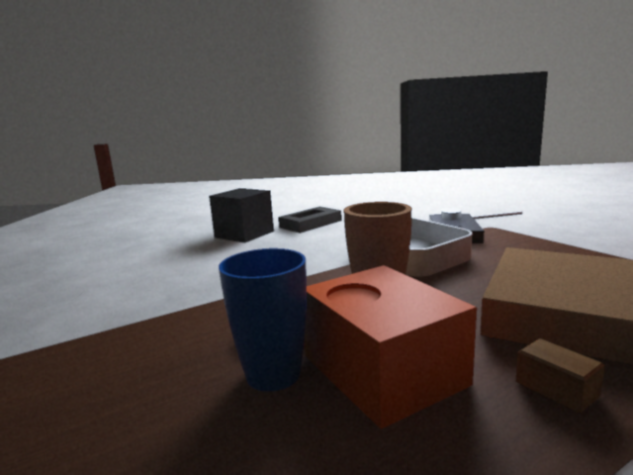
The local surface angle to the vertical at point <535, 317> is 0 degrees.
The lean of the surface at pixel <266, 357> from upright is 8 degrees.
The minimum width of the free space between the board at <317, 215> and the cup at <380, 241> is 20.1 centimetres.
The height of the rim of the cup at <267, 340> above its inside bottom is 6.9 centimetres.
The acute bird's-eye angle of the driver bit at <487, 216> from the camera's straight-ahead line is 81 degrees.
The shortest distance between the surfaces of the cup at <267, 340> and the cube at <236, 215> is 27.9 centimetres.
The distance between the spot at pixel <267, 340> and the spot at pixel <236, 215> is 33.5 centimetres.
